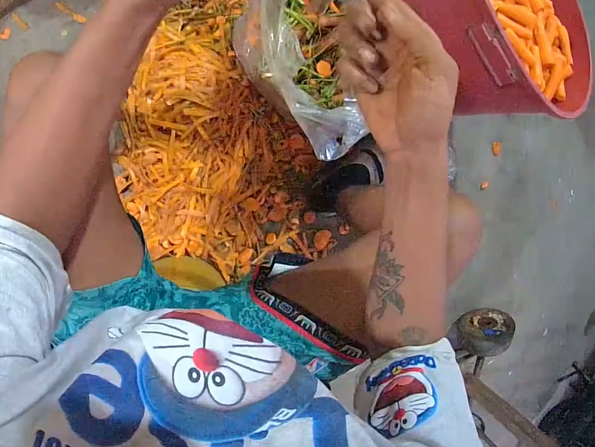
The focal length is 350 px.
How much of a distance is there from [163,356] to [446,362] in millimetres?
276

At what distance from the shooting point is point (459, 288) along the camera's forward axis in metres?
1.17

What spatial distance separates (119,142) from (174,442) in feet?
2.30

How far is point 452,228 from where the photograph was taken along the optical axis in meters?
0.39

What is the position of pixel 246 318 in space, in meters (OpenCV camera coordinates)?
(-0.065, 0.127, 0.452)

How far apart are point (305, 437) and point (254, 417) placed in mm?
44

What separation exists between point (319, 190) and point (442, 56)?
0.67 meters

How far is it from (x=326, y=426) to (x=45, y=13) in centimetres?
98.9

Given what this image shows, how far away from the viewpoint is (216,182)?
2.588 ft

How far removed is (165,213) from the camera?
2.530 feet

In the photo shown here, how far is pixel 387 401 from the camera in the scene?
0.961ft

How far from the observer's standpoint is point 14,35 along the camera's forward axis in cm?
55.6

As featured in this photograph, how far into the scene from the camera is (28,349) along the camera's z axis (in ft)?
0.51

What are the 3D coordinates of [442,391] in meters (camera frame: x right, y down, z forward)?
(0.145, 0.158, 0.285)

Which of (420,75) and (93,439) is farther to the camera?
(420,75)

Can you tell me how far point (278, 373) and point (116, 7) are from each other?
312 mm

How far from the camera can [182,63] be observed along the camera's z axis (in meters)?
0.65

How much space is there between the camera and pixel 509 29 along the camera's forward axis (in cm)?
48.0

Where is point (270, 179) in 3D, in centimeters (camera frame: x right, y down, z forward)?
(-6.5, -10.6, 83.8)
